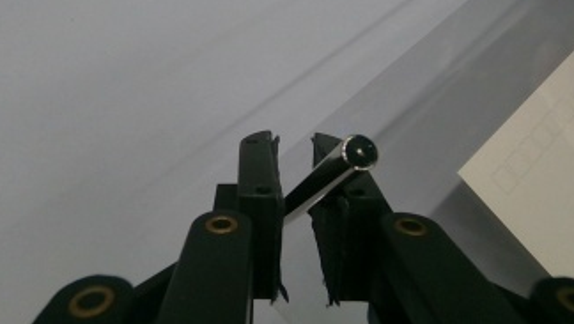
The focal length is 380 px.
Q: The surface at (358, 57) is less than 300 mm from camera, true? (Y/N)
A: Y
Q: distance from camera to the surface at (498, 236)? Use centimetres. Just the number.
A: 19.8
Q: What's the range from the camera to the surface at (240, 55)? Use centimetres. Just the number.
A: 22.4
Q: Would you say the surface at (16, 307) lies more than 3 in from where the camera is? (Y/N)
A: Y
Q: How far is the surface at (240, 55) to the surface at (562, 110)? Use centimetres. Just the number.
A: 19.1
